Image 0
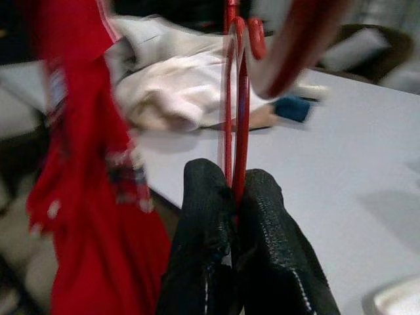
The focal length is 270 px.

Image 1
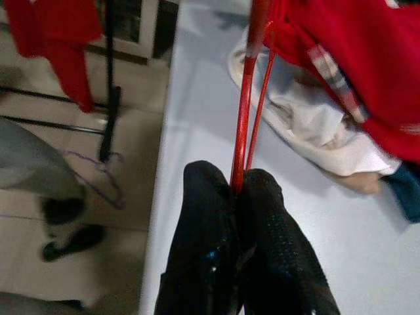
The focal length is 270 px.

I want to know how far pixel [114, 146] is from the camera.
42.6 inches

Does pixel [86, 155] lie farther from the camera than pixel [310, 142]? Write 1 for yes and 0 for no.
1

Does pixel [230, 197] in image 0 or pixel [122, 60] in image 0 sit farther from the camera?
pixel [122, 60] in image 0

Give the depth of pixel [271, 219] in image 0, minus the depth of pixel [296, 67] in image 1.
-10.2 inches

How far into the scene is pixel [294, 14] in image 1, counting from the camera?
10.1 inches

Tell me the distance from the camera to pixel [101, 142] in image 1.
41.8 inches

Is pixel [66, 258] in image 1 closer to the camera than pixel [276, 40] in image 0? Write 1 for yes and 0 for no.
0

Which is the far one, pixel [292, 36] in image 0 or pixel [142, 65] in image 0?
pixel [142, 65] in image 0

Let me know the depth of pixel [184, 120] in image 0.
16.2 inches

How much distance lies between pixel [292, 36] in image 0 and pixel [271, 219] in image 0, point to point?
1.8 inches

